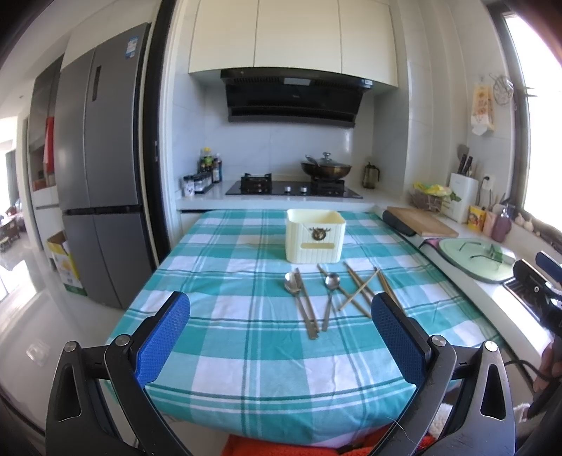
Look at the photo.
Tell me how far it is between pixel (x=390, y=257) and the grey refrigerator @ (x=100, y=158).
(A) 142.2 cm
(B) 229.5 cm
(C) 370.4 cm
A
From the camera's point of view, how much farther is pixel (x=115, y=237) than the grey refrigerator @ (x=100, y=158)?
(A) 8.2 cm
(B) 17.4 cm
B
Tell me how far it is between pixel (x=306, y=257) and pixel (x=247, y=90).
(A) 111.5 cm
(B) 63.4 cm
A
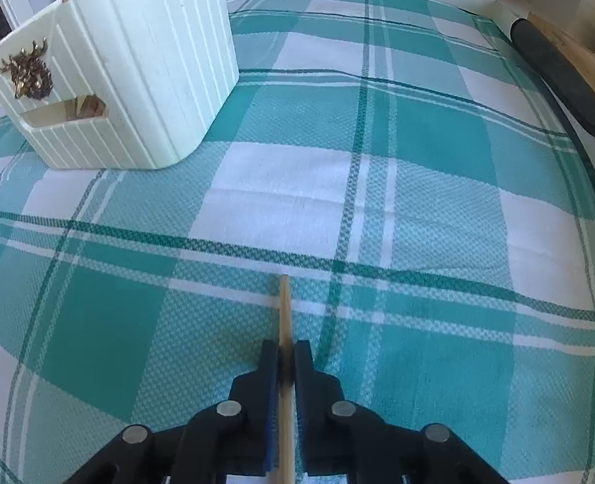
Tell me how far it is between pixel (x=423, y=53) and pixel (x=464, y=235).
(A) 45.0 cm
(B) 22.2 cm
B
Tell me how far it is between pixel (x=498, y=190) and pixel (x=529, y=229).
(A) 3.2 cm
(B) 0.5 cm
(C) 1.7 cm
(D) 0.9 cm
A
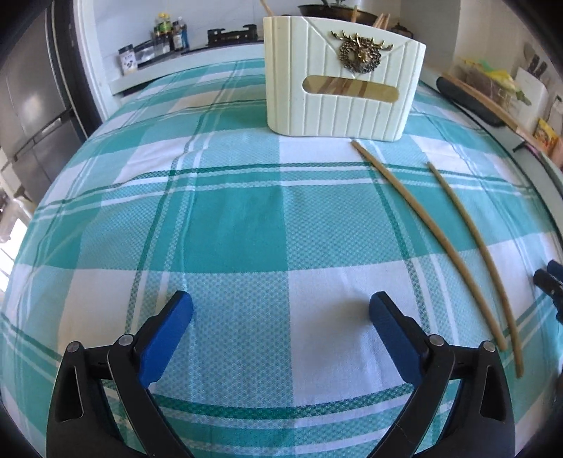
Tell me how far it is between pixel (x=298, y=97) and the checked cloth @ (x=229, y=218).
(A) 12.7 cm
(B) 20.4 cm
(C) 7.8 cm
A
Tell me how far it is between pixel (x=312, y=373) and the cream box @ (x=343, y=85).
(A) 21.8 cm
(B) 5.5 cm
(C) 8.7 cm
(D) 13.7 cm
A
